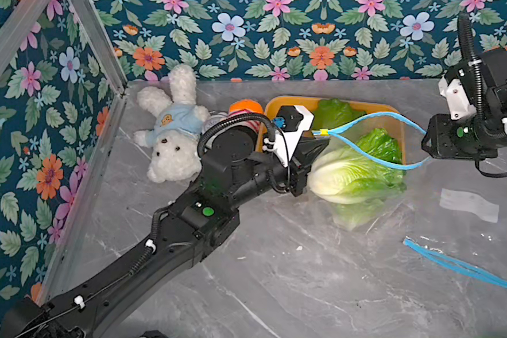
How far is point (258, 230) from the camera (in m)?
0.949
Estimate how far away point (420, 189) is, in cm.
100.2
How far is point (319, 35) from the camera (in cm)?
113.9
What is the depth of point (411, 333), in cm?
81.0
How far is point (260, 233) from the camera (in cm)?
94.1
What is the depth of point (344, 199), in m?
0.766
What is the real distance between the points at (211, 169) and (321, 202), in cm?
30.1
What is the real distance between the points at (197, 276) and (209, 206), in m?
0.368
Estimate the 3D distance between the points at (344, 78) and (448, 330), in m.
0.709
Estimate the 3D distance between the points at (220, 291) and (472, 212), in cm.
58.1
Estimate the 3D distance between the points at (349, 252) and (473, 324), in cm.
27.2
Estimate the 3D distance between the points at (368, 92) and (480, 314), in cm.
63.1
